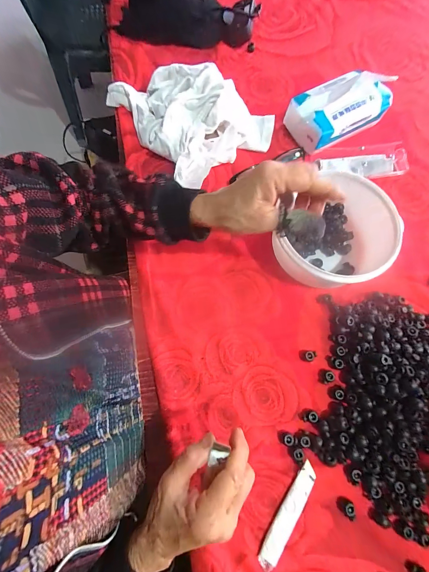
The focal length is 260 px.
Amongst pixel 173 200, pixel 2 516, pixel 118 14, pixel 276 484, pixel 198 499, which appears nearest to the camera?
pixel 2 516

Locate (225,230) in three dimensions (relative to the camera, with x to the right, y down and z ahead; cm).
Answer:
(1.8, -8.6, 41.0)

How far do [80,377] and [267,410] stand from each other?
23.2 centimetres

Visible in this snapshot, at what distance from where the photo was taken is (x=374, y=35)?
22.41 inches

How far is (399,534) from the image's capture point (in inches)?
11.62

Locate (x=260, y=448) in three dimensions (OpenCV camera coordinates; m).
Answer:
(0.056, 0.201, 0.326)

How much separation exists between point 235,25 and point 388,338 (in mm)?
638

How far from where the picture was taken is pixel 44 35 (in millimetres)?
740

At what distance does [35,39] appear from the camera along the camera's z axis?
1.67 meters

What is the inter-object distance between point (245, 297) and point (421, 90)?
0.56 metres

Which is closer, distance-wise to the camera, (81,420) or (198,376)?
(81,420)

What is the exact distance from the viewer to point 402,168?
450 millimetres

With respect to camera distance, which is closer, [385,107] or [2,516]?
[2,516]

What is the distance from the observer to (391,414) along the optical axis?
314 mm

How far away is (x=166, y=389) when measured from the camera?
1.117ft

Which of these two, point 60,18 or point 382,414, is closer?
point 382,414

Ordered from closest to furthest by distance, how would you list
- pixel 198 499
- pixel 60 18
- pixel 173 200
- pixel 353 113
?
pixel 198 499, pixel 173 200, pixel 353 113, pixel 60 18

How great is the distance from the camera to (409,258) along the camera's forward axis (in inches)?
16.28

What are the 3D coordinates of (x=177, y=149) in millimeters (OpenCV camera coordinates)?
(-61, -222, 427)

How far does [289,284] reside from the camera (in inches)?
15.57

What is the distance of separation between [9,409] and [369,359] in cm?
37.7

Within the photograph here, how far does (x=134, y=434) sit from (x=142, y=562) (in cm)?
10.7

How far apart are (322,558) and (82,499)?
0.27 m
